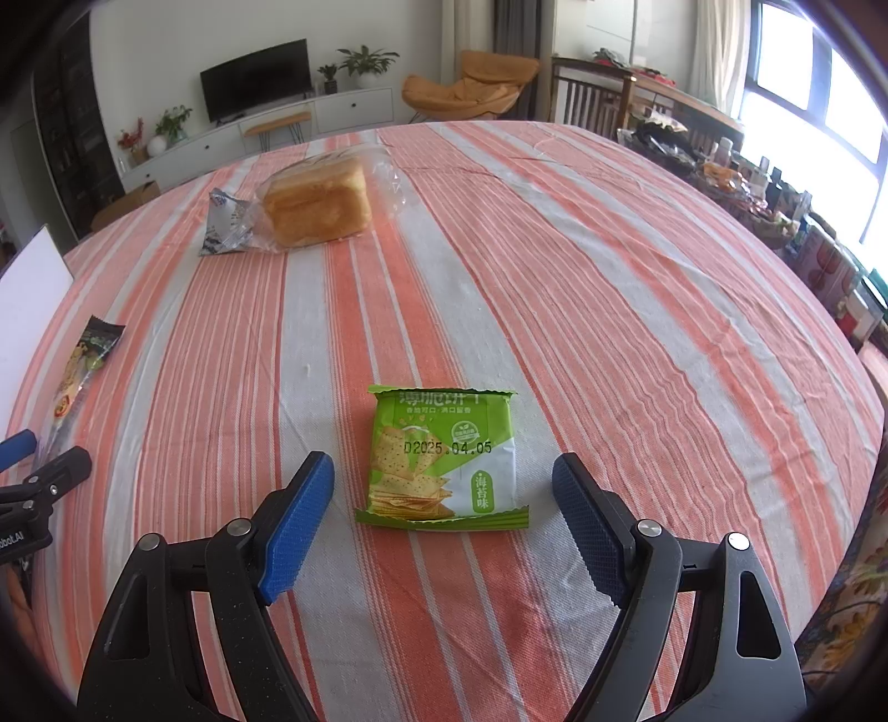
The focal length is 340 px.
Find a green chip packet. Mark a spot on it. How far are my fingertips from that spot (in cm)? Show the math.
Where the fingertips would meet: pixel (442, 460), depth ≈ 12.9 cm
Green chip packet: pixel (442, 450), depth ≈ 11.5 cm
Forward = object depth − fingertip depth = 11.5 − 12.9 = -1.4 cm
Right of the fingertips ≈ 0.0 cm
Down from the fingertips ≈ -0.8 cm
Total distance = √(forward² + right² + down²) = √((-1.4)² + 0.0² + (-0.8)²) = 1.6 cm
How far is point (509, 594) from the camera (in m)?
0.092
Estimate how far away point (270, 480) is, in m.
0.117
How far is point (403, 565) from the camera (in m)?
0.099
